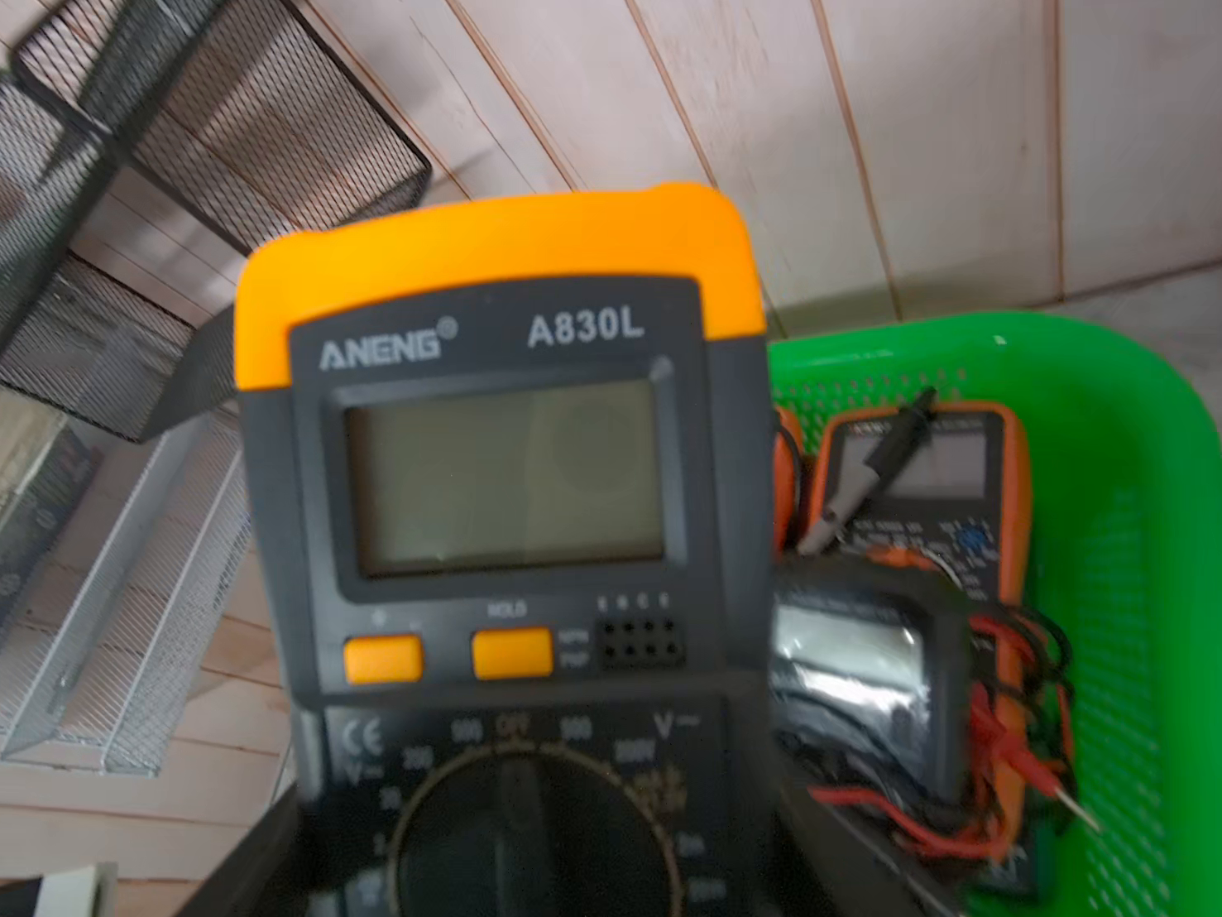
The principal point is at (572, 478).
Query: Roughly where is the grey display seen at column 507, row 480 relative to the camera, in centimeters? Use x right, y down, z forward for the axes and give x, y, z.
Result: (-0.5, 0.1, 6.9)
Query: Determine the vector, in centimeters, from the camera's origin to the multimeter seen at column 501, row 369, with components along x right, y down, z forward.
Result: (-0.6, -1.2, 6.8)
